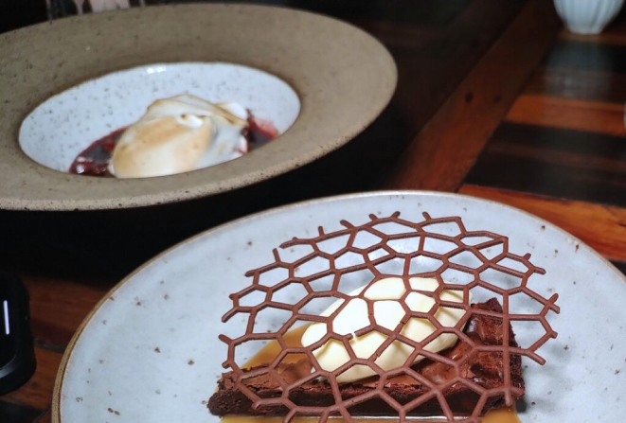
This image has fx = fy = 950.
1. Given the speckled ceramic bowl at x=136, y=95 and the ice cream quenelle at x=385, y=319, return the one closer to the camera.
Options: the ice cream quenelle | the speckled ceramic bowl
the ice cream quenelle
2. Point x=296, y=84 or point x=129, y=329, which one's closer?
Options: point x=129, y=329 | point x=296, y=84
point x=129, y=329
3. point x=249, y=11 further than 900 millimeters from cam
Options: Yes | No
No
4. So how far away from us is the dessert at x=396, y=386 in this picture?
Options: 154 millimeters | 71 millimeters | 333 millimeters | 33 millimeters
333 millimeters
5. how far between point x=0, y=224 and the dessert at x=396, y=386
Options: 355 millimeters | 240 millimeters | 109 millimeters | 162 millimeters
240 millimeters
